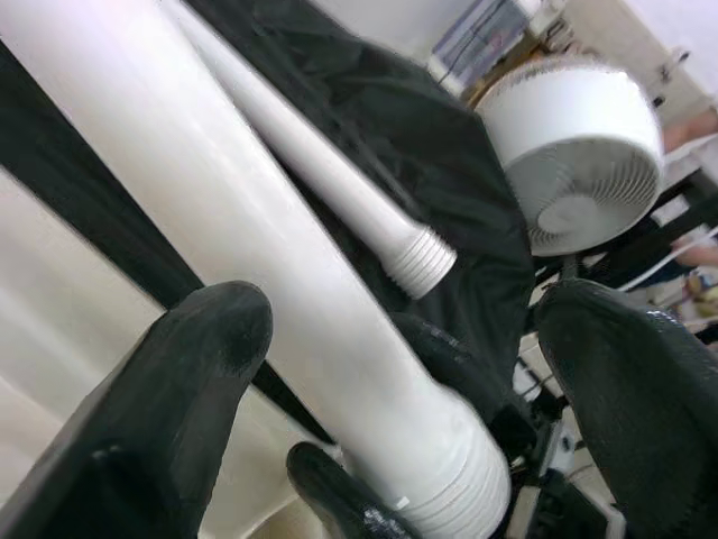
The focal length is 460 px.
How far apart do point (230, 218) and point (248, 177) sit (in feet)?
0.038

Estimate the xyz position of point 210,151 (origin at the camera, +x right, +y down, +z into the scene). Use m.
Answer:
(-0.037, -0.028, 0.113)

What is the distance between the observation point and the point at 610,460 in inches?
3.06

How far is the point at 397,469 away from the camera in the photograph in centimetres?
14.1

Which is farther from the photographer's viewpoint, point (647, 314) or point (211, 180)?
point (211, 180)

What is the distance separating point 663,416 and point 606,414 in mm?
14

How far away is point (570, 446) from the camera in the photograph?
0.179m

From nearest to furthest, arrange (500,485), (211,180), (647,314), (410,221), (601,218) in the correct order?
(647,314), (211,180), (500,485), (410,221), (601,218)

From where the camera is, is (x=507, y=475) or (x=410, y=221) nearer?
(x=507, y=475)

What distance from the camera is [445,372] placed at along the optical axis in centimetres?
16.4

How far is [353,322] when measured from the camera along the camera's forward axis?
0.127 m

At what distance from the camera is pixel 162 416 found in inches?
2.32

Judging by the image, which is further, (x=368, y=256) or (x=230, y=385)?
(x=368, y=256)

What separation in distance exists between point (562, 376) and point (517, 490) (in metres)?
0.104

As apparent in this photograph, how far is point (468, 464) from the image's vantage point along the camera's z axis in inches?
5.86

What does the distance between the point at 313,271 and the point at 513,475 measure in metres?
0.124

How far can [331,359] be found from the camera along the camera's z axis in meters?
0.127

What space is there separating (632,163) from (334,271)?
23.00 inches

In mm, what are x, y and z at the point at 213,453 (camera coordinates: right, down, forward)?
(-24, 32, 75)

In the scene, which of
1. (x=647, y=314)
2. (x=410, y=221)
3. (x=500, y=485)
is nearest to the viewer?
(x=647, y=314)

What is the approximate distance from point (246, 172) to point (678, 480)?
0.106 metres

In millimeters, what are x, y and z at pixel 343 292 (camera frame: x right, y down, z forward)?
(-4, 8, 126)

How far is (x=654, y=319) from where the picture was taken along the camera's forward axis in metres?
0.070
